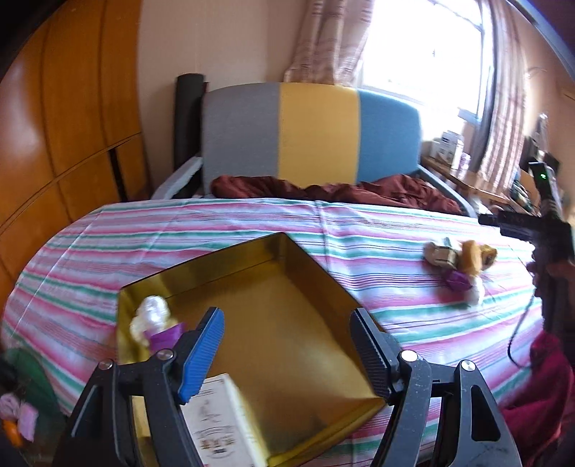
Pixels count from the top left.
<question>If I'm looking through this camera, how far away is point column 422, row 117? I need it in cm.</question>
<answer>107.0 cm</answer>
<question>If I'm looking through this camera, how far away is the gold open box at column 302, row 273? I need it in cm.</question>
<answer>33.0 cm</answer>
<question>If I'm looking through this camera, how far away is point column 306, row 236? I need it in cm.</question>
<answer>42.5 cm</answer>
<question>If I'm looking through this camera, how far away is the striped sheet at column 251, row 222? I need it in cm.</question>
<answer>46.0 cm</answer>
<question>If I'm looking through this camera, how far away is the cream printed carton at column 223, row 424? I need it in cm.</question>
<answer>13.2 cm</answer>
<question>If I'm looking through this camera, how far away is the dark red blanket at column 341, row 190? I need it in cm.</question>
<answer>55.3 cm</answer>
